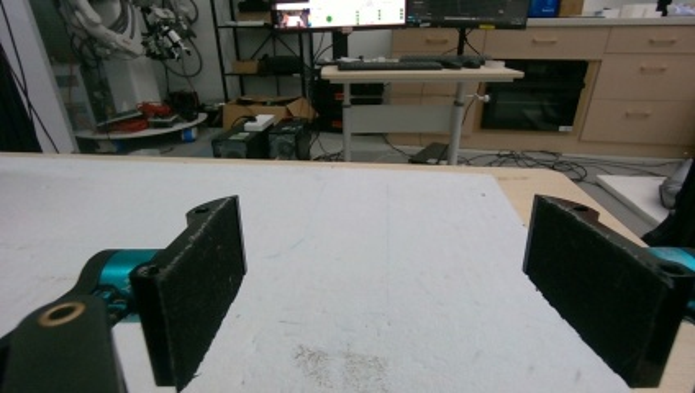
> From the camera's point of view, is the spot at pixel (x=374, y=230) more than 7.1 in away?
yes
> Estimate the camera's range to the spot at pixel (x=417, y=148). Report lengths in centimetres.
262.5 cm
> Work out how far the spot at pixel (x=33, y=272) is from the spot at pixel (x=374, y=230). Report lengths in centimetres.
26.7 cm
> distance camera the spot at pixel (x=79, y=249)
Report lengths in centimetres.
29.1 cm
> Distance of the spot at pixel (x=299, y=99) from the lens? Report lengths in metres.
2.778 m
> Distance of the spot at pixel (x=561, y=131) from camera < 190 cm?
no
